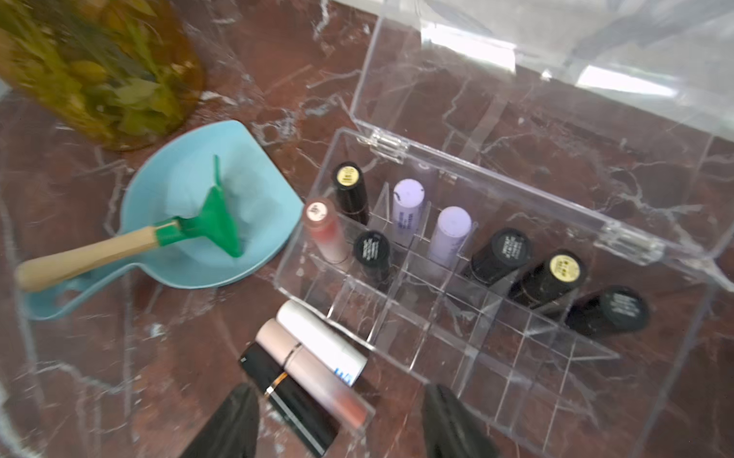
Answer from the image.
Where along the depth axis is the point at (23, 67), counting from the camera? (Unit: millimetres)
235 mm
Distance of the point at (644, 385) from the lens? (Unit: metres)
0.225 m
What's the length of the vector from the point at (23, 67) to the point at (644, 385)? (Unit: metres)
0.500 m
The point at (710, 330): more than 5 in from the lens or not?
yep
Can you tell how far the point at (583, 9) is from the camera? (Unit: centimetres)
29.0 cm
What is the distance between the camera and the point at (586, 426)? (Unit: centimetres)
21.8 cm
